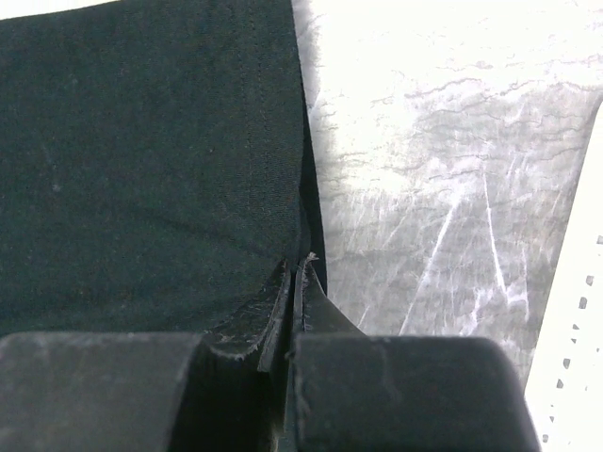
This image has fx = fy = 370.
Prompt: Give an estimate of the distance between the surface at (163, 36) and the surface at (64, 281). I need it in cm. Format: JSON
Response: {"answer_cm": 10.9}

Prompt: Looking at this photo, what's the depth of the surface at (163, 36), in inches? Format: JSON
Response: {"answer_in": 5.4}

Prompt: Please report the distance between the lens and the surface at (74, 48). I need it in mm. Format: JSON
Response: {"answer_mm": 138}

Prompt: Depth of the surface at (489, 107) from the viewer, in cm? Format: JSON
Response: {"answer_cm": 14.4}

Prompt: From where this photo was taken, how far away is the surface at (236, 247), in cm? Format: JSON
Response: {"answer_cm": 15.3}

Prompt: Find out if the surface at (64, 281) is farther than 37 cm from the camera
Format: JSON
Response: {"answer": false}

